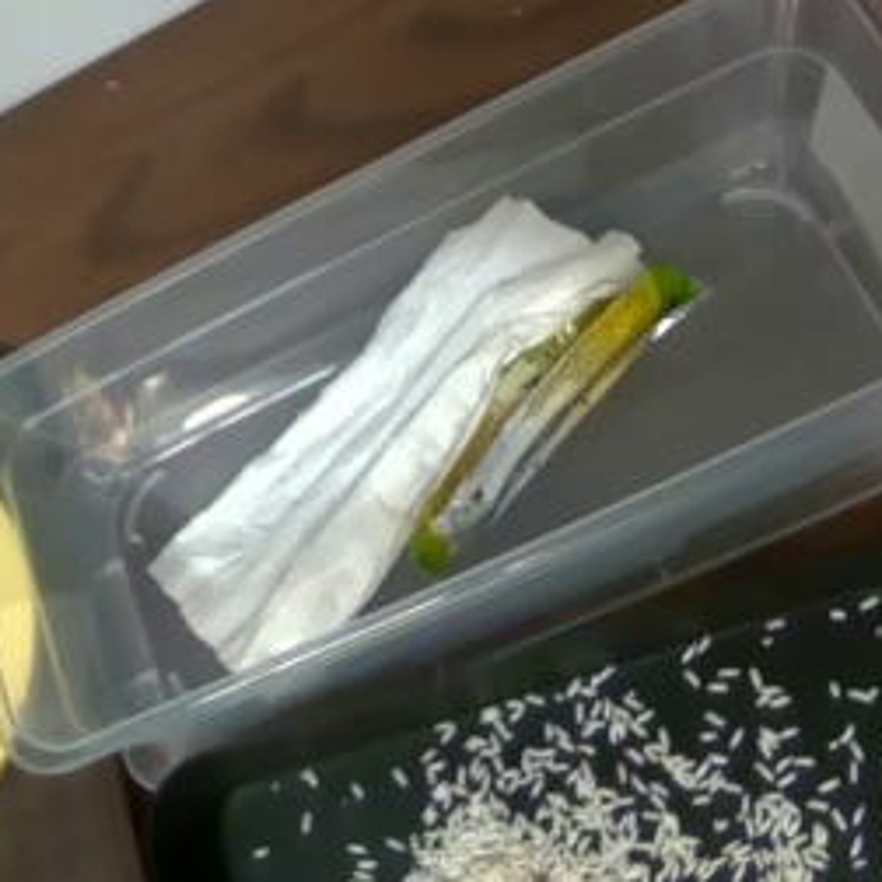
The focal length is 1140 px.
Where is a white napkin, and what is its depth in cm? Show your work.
Position in the image: (271, 565)
Endpoints: (208, 638), (574, 233)
Size in pixels = √((574 - 208)² + (638 - 233)²) = 546 px
True size ≈ 19.4 cm
Distance = focal length · true size / size in pixels = 1140 · 19.4 / 546 = 40.5 cm
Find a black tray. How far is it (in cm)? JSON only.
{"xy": [232, 803], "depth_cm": 40.9}
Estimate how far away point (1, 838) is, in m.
0.432
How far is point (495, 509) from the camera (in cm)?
39.1
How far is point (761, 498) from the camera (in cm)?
37.8
